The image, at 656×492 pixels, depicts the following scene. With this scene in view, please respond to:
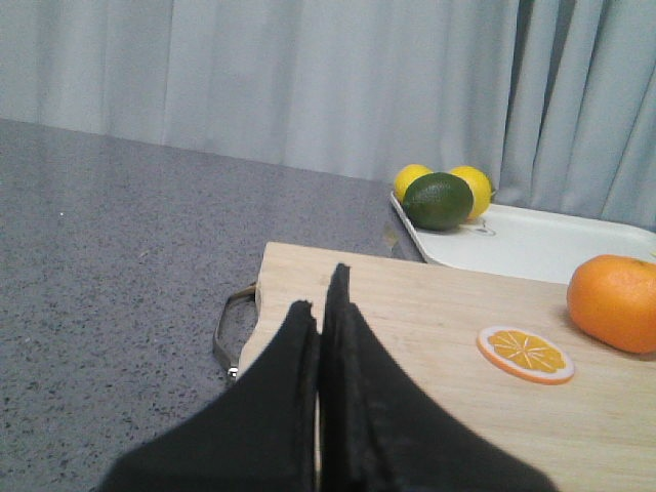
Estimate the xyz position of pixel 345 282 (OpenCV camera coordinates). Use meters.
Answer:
(0.005, 0.016, 0.134)

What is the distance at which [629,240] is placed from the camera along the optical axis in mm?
687

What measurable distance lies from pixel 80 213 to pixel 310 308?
15.63 inches

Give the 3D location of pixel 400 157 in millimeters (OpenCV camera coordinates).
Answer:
(111, -102, 781)

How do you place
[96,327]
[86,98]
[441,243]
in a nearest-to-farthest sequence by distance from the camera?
[96,327], [441,243], [86,98]

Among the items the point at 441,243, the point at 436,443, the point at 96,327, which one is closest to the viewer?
the point at 436,443

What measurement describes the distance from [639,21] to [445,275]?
56.4cm

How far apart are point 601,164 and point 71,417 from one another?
80.3cm

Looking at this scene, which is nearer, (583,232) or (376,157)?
(583,232)

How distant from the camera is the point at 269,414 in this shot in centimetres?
7.1

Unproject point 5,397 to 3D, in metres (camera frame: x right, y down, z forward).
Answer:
(-0.146, 0.078, 0.228)

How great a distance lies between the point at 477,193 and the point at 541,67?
26.0cm

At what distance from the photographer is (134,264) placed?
374 mm

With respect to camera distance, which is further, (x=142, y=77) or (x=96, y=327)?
(x=142, y=77)

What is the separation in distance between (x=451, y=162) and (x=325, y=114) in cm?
21.0

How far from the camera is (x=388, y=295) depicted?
1.181ft

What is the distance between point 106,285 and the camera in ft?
1.108

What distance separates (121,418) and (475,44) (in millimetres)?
675

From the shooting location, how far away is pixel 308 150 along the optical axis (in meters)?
0.771

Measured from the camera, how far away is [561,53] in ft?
2.417

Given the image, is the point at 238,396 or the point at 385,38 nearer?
the point at 238,396

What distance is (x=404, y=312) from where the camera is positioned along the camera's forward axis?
1.115ft

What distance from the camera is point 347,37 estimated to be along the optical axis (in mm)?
717
